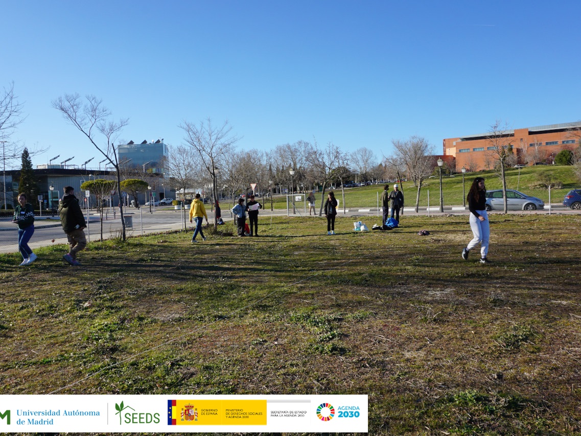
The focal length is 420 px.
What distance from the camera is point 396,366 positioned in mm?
3778

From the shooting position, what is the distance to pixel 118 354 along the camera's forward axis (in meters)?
4.33

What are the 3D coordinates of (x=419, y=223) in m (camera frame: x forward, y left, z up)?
(19.83, -6.03, -0.26)

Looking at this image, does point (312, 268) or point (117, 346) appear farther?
point (312, 268)

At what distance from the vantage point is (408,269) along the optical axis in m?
8.31

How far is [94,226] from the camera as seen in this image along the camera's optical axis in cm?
2835

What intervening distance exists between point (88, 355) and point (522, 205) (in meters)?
29.1

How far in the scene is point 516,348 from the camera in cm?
406

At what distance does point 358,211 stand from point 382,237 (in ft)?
67.0

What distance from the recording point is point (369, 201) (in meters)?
50.5

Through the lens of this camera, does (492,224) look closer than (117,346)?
No

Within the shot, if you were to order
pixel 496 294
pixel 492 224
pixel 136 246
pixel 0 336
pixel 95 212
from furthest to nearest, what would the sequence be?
pixel 95 212, pixel 492 224, pixel 136 246, pixel 496 294, pixel 0 336

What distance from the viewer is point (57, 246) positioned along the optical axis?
1397cm

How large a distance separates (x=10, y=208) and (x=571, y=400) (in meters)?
67.9

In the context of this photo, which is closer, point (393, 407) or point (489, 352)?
point (393, 407)

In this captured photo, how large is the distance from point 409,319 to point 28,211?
9.37 meters

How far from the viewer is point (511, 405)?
303cm

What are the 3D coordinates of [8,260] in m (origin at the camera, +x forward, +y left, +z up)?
(10.87, 7.31, -1.10)

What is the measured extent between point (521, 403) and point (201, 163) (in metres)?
38.2

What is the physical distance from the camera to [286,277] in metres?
8.12

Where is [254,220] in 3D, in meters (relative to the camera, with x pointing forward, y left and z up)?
(16.83, 1.43, -0.10)

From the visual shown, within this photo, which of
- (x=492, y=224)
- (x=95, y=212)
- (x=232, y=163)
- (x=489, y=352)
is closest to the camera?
(x=489, y=352)

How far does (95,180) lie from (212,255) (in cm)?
4149
